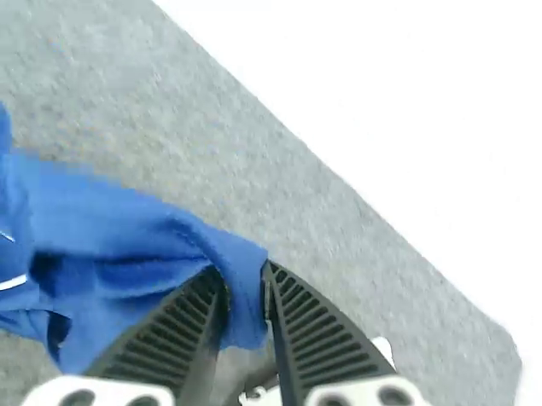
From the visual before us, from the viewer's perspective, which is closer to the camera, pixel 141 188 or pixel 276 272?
pixel 276 272

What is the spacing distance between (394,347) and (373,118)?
29.9cm

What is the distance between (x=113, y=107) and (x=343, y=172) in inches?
12.82

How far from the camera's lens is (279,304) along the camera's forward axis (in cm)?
10.8

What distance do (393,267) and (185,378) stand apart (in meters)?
0.519

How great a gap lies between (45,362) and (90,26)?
14.40 inches

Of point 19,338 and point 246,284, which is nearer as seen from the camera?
point 246,284

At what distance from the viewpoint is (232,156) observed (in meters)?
0.488

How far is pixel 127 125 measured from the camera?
42.6cm

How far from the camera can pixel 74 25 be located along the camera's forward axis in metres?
0.444

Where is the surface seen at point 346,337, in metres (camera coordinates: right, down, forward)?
(0.018, 0.033, 0.093)

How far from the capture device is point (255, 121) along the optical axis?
537 millimetres

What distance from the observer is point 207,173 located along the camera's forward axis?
0.455m

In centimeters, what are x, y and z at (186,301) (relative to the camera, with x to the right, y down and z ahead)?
(-2.3, 2.7, 10.6)

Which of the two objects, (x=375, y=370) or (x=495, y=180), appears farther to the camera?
(x=495, y=180)

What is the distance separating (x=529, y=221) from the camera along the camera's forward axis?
493 mm

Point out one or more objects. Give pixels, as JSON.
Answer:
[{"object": "blue shirt", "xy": [118, 245]}]

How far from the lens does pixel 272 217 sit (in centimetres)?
47.9
